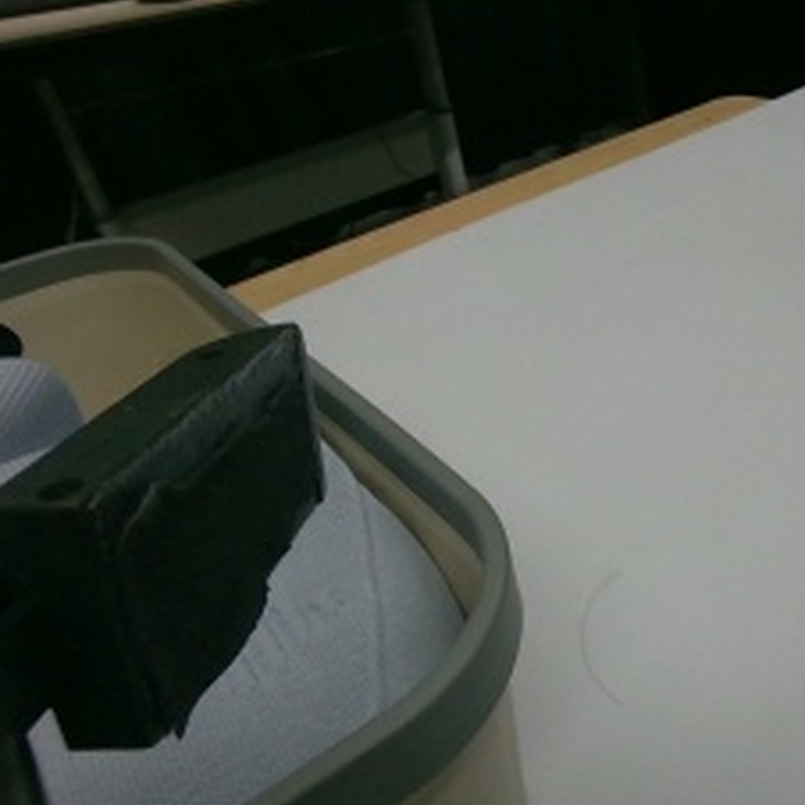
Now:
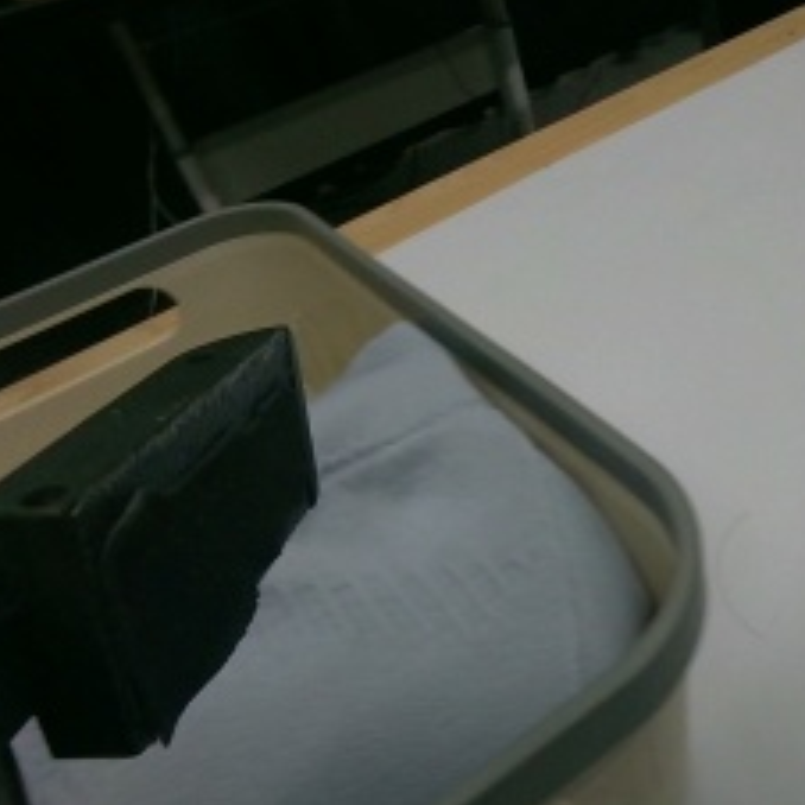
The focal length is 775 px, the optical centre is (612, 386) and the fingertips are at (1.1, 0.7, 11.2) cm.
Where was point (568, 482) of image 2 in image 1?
[391, 520]
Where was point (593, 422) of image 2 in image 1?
[421, 454]
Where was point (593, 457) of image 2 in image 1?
[417, 492]
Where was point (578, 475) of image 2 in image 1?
[402, 512]
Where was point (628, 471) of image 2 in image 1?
[448, 504]
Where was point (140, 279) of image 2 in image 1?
out of view
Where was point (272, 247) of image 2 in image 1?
[132, 285]
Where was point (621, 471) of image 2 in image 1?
[441, 505]
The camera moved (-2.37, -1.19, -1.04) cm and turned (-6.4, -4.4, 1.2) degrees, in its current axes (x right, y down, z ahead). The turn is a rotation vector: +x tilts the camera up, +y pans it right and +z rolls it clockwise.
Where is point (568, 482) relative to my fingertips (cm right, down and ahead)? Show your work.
Match in image 1: (391, 520)
Lens distortion: small
Corrected for the turn = (391, 520) rotated by (6.4, 4.4, -1.2) degrees = (458, 434)
Parallax in x = 458 - 568 = -110 px
Pixels from centre = 458 - 612 = -154 px
Depth = (focal length × move right - pixels from centre × move ahead) / parallax = (775 × (-2.37) - (-154) × (-1.04)) / (-110) = (-1836.75 - 160.16) / (-110) = -1996.91 / (-110) = 18.2 cm
Right of the camera = (x - centre x) × depth / focal length = (568 - 612) × 18.2 / 775 = -1.0 cm
Down from the camera = (y - centre y) × depth / focal length = (482 - 386) × 18.2 / 775 = 2.3 cm
Offset = (right, down, depth) - fingertips = (-1.0, 2.3, 18.2) - (1.1, 0.7, 11.2) = (-2.1, 1.6, 7.0) cm
Would the fingertips close on that exact spot? no
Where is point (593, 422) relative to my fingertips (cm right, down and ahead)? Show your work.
Match in image 1: (421, 454)
Lens distortion: small
Corrected for the turn = (421, 454) rotated by (6.4, 4.4, -1.2) degrees = (484, 370)
Parallax in x = 484 - 593 = -109 px
Pixels from centre = 484 - 612 = -128 px
Depth = (focal length × move right - pixels from centre × move ahead) / parallax = (775 × (-2.37) - (-128) × (-1.04)) / (-109) = (-1836.75 - 133.12) / (-109) = -1969.87 / (-109) = 18.1 cm
Right of the camera = (x - centre x) × depth / focal length = (593 - 612) × 18.1 / 775 = -0.4 cm
Down from the camera = (y - centre y) × depth / focal length = (422 - 386) × 18.1 / 775 = 0.8 cm
Offset = (right, down, depth) - fingertips = (-0.4, 0.8, 18.1) - (1.1, 0.7, 11.2) = (-1.5, 0.1, 6.9) cm
Would the fingertips close on that exact spot? no
